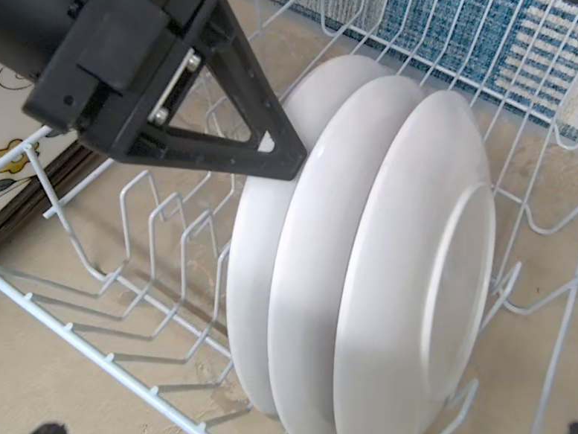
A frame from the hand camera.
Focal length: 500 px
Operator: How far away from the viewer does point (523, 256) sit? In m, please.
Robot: 0.417 m
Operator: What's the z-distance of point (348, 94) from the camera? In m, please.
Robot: 0.242 m
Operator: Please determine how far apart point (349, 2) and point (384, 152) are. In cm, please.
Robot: 38.6 cm
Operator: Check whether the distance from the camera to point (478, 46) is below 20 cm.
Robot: No
